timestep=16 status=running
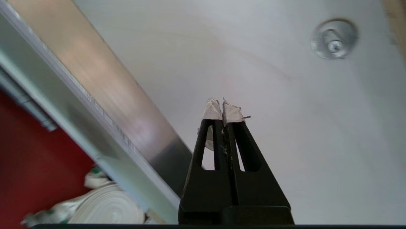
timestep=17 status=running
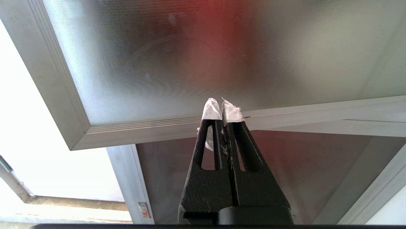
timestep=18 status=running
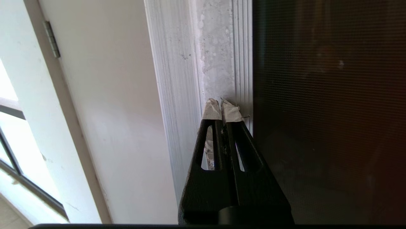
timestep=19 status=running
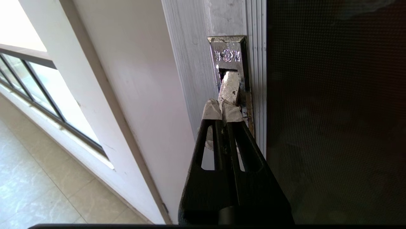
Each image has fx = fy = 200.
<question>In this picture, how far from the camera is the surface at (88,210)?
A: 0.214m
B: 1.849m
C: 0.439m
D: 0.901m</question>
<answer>B: 1.849m</answer>
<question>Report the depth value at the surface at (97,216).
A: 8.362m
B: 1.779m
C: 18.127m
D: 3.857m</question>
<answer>B: 1.779m</answer>
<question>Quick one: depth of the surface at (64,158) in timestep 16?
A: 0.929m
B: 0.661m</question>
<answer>B: 0.661m</answer>
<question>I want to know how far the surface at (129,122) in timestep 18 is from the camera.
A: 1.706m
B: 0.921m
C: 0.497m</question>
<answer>C: 0.497m</answer>
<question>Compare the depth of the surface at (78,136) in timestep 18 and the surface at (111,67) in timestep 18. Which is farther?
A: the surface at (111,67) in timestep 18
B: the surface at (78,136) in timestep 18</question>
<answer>B: the surface at (78,136) in timestep 18</answer>
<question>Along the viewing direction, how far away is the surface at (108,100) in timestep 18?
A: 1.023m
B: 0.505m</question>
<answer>B: 0.505m</answer>
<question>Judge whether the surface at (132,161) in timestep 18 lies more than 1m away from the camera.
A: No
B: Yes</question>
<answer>A: No</answer>
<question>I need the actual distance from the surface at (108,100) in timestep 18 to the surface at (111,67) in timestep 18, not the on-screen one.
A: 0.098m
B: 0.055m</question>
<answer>A: 0.098m</answer>
